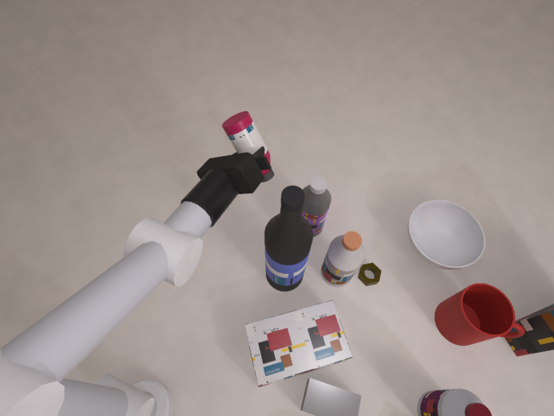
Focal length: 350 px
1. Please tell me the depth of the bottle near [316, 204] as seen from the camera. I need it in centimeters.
63.0 cm
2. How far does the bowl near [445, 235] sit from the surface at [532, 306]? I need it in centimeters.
20.1 cm
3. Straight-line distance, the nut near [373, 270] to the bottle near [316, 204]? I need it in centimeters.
19.1 cm
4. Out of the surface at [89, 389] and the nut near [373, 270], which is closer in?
the surface at [89, 389]
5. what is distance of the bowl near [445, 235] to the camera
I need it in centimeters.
74.1 cm
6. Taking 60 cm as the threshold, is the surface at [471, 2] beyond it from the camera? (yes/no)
yes
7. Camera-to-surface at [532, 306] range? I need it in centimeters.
67.6 cm
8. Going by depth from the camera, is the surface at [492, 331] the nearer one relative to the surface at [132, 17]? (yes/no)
yes
